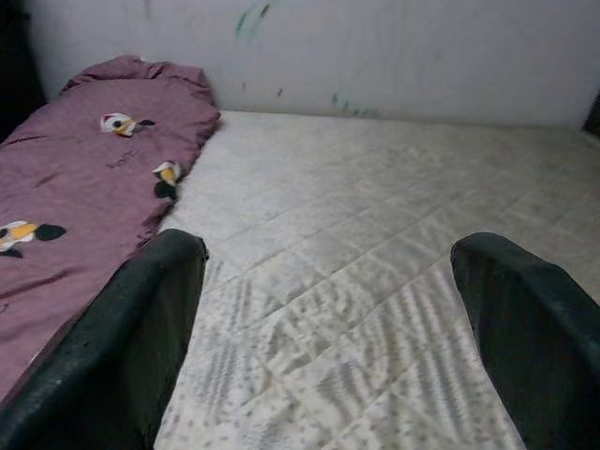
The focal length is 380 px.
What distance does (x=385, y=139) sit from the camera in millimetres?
1156

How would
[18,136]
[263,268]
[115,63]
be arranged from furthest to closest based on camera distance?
[115,63], [18,136], [263,268]

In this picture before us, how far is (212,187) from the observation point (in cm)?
87.1

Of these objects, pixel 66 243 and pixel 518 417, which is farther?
pixel 66 243

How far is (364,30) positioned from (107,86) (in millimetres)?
793

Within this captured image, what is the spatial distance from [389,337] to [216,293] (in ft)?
0.886

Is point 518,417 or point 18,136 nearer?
point 518,417

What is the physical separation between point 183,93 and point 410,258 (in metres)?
0.835

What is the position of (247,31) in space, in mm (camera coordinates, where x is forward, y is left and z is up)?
(1181, 167, 591)

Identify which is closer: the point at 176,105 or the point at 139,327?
the point at 139,327

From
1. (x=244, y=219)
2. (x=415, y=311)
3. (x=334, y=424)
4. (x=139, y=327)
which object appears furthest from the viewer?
(x=244, y=219)

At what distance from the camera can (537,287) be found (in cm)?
7.0

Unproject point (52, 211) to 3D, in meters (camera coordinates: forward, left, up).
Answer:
(0.727, 0.473, 0.021)

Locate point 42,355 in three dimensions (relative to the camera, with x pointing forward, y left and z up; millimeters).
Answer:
(65, 44, -23)

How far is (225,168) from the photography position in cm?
94.7

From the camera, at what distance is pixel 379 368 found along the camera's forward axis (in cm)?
50.2

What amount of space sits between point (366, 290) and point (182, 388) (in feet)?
1.015

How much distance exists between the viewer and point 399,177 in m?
0.957

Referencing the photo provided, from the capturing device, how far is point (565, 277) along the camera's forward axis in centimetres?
7.2

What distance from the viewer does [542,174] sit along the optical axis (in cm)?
101.1

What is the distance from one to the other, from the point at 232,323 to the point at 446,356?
30.1cm

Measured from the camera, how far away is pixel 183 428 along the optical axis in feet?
1.405

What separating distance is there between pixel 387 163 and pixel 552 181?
42.2 centimetres
